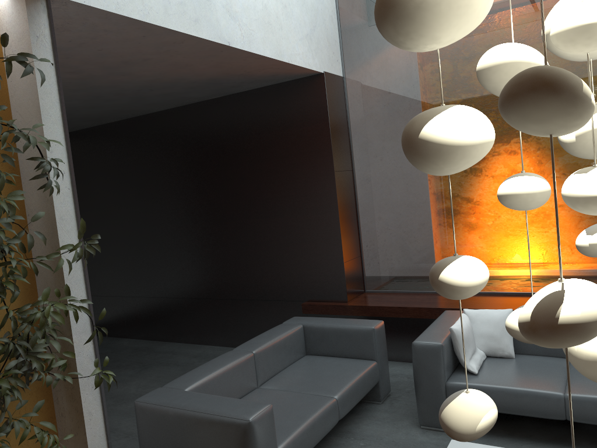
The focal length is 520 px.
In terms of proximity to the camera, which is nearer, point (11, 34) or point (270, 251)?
point (11, 34)

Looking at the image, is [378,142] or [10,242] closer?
[10,242]

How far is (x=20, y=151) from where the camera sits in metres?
2.41

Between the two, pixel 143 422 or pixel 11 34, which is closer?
pixel 11 34

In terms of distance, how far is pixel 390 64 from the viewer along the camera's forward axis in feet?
17.8

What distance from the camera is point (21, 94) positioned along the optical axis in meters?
2.67

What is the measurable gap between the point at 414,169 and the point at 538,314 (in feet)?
16.7

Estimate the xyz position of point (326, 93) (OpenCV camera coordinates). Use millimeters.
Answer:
(284, -1341, 5298)

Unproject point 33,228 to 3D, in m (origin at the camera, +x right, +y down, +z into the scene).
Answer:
(-1.41, 0.03, 2.76)

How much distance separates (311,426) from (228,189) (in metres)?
3.40

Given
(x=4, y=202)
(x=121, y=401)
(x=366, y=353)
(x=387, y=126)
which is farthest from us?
(x=387, y=126)

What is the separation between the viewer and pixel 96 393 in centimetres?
280

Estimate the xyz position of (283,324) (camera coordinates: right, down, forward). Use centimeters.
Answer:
(-13, 90, 464)

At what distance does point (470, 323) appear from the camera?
13.0 ft

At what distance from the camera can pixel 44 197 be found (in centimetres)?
268

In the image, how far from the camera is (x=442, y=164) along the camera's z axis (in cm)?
66

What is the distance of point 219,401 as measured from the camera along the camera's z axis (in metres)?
3.03

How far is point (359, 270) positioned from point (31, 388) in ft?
12.1

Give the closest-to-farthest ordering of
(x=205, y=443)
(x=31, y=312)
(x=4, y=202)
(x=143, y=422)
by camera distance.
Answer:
1. (x=4, y=202)
2. (x=31, y=312)
3. (x=205, y=443)
4. (x=143, y=422)

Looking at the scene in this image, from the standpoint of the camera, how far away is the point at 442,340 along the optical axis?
3732mm

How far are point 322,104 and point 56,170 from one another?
3329 mm

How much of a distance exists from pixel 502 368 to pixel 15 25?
3.76m

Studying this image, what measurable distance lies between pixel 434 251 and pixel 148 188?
371 cm
